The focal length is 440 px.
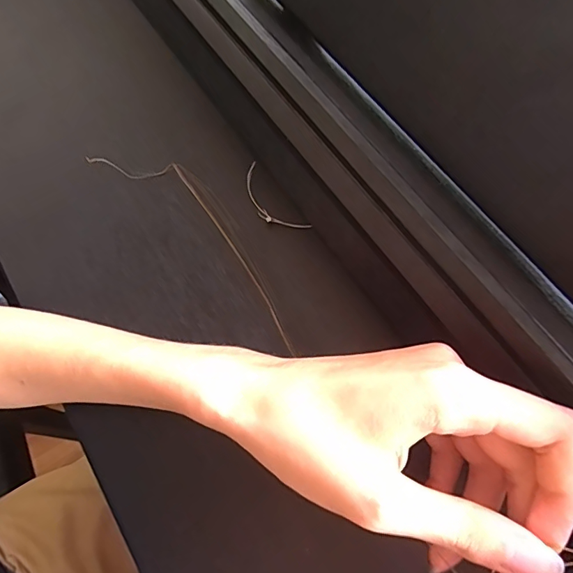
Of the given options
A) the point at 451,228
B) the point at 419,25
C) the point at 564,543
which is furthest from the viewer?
the point at 419,25

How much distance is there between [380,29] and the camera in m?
0.41

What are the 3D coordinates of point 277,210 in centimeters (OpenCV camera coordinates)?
(-0.6, -5.0, 29.2)

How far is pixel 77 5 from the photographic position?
0.43 m

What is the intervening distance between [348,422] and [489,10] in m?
0.44

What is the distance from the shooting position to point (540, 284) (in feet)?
0.69

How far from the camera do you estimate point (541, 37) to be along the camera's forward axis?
1.414ft

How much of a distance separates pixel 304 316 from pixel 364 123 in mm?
116

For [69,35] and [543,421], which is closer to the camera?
[543,421]

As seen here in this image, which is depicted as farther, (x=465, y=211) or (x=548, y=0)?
(x=548, y=0)

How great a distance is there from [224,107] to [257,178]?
0.06 metres

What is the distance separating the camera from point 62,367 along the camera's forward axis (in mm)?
216

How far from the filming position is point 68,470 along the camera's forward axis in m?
0.44

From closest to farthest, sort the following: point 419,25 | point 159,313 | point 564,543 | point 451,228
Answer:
point 564,543 < point 451,228 < point 159,313 < point 419,25

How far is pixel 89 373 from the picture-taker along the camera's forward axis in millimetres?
210

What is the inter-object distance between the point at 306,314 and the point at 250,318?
0.04 meters

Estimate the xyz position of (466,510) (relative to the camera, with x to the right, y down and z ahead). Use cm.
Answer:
(6.5, 8.0, 15.7)

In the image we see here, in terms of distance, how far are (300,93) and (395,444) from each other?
0.19m

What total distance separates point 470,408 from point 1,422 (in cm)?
69.3

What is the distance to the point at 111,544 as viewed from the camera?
1.311ft

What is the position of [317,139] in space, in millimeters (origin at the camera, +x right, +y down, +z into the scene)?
(17, -82, 245)

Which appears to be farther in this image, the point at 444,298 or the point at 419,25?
the point at 419,25

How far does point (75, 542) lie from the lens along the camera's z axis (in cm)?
39.1
